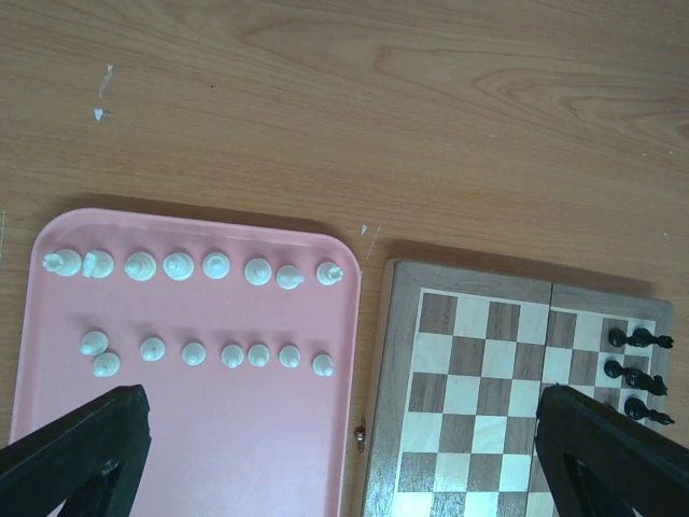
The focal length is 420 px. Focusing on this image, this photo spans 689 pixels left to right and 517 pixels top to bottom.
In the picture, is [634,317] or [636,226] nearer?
[634,317]

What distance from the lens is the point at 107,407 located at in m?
0.080

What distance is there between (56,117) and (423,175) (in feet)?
0.893

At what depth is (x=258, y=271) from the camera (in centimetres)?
30.7

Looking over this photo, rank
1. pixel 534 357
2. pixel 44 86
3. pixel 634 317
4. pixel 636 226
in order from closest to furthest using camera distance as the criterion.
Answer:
1. pixel 44 86
2. pixel 534 357
3. pixel 634 317
4. pixel 636 226

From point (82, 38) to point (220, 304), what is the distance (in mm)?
205

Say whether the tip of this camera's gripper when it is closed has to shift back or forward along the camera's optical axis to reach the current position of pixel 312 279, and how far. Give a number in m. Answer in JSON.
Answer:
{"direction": "forward", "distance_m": 0.229}

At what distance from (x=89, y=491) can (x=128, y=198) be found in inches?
9.86

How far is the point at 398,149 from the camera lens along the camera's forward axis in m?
0.347

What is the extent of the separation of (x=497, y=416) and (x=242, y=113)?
0.312m

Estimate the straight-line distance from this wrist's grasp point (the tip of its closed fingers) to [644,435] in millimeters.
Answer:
56

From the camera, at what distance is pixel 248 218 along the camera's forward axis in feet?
1.032

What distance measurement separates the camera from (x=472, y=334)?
336 mm

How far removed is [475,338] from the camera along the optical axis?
0.337m

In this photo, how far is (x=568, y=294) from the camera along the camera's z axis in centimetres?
36.0

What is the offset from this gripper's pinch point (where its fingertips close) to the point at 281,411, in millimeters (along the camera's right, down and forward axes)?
(-45, 79, 221)

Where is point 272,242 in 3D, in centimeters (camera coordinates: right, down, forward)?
(-5.1, -1.4, 31.6)

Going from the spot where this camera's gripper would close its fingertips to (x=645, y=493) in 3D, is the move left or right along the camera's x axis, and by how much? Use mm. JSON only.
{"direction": "right", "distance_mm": 44}

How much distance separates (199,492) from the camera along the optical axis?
0.986 ft

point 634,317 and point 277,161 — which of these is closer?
point 277,161

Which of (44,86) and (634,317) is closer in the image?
(44,86)

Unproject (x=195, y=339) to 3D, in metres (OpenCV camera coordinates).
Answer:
(-0.104, 0.056, 0.301)

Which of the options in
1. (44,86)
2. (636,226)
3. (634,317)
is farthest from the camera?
(636,226)

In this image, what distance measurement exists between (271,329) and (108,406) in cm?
23.7

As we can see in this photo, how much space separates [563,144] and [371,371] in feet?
0.904

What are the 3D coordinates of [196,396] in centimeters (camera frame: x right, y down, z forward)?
(-10.3, 9.7, 30.1)

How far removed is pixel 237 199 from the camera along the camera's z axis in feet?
1.026
